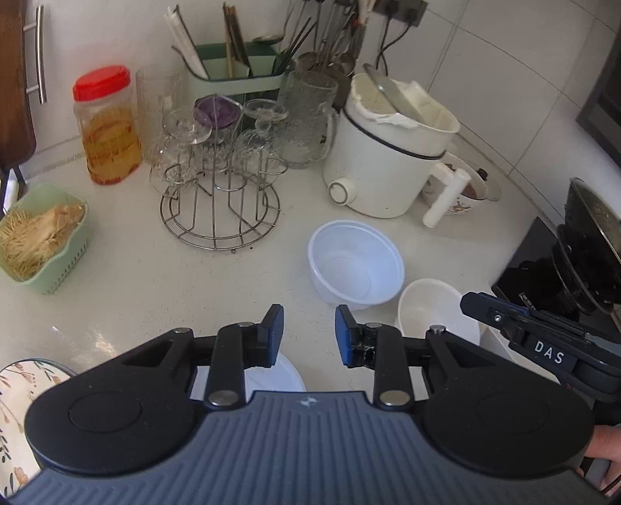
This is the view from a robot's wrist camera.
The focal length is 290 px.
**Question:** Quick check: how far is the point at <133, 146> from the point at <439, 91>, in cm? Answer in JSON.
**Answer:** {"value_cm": 94.9}

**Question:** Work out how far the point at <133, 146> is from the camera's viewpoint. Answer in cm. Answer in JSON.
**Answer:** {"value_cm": 37.7}

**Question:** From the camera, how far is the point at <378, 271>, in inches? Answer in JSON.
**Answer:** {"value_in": 14.6}

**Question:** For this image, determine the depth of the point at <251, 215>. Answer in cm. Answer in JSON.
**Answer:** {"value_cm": 39.6}

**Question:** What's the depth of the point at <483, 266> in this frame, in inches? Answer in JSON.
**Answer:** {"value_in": 17.9}

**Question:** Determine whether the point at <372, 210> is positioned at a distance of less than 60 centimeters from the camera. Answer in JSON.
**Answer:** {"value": true}

